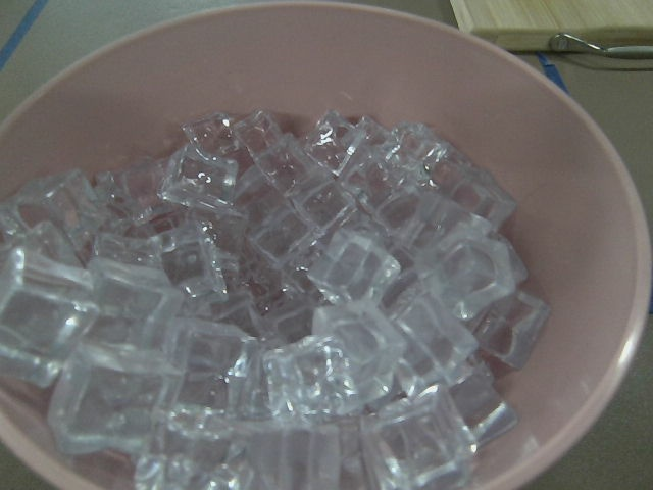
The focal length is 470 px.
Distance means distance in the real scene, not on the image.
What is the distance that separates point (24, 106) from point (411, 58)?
151mm

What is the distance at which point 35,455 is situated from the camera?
100mm

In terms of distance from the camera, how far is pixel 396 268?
0.548 feet

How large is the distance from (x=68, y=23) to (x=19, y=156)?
11.08 inches

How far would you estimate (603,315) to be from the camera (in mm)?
147

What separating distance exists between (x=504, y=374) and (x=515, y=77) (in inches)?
4.52

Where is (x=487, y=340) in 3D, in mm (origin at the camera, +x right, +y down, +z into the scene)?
(57, 33, 169)

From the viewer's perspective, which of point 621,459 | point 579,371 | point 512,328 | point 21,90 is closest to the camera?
point 579,371

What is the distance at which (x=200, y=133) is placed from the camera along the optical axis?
0.210 meters

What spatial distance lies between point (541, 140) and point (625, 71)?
0.748ft

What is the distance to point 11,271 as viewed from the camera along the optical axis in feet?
0.422

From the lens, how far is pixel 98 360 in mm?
121

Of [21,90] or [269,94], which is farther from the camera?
[21,90]

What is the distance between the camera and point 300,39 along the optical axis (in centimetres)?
21.2

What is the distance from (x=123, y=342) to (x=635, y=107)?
35.1 centimetres

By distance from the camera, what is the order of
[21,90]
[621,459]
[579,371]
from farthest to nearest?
[21,90]
[621,459]
[579,371]

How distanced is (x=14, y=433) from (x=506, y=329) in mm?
148

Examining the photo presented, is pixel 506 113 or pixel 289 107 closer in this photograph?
pixel 506 113

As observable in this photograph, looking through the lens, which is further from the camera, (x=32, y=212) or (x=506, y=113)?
(x=506, y=113)

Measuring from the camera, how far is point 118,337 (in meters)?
0.139

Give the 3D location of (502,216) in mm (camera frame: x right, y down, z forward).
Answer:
(71, -12, 191)

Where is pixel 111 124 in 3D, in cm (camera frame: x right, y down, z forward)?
(-8.5, -4.9, 18.8)

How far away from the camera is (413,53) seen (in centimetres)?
20.7
